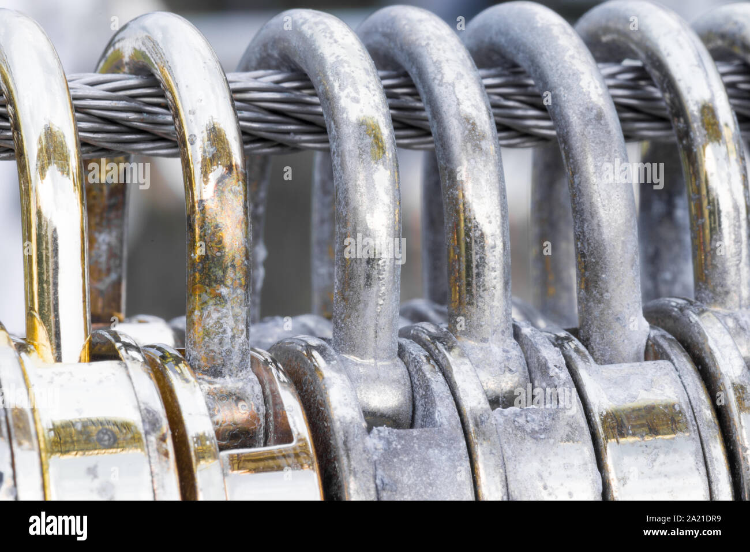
Input: How long is the curved shackle at (200, 180) physically?
Output: 34 millimetres.
Input: I'd like to know the distance between the curved shackle at (200, 180) and the gold padlock at (219, 354).
Output: 16 millimetres.
